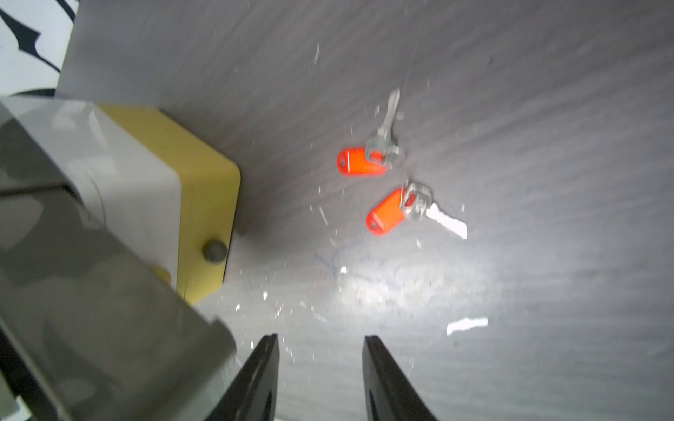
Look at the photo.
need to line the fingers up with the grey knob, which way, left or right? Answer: Left
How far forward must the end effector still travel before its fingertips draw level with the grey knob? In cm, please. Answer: 17.7 centimetres
